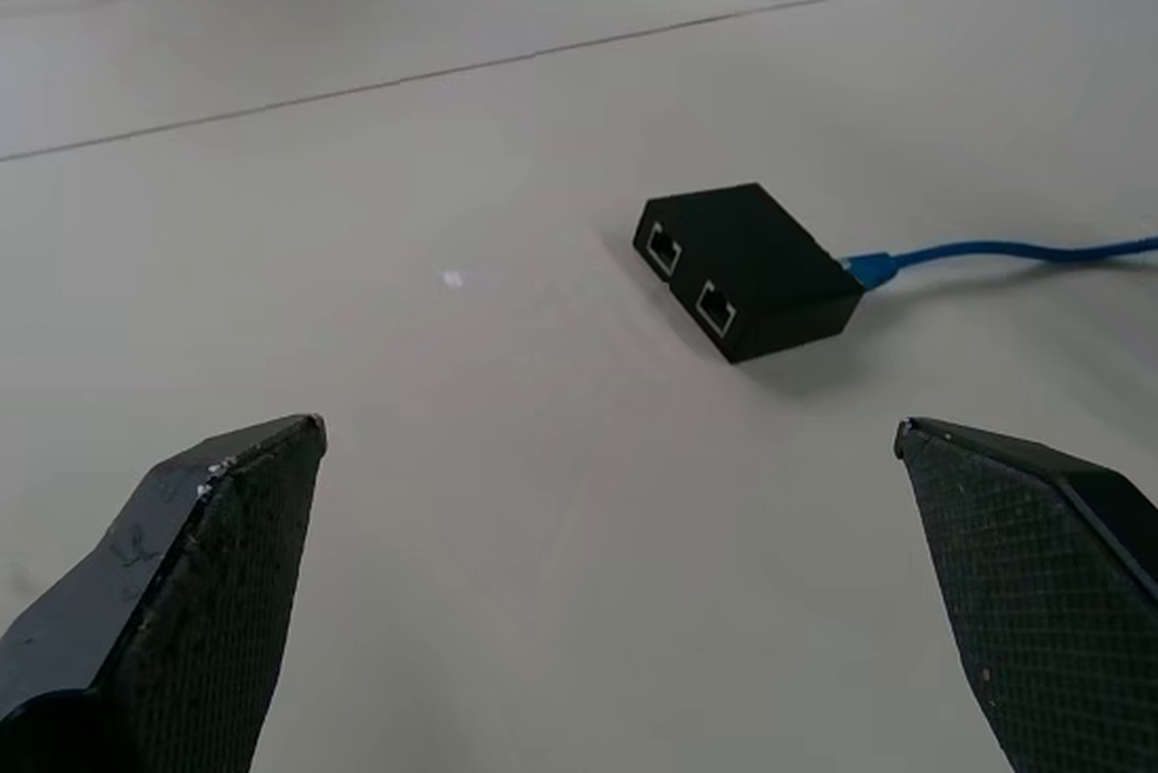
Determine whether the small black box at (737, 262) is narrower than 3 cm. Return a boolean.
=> false
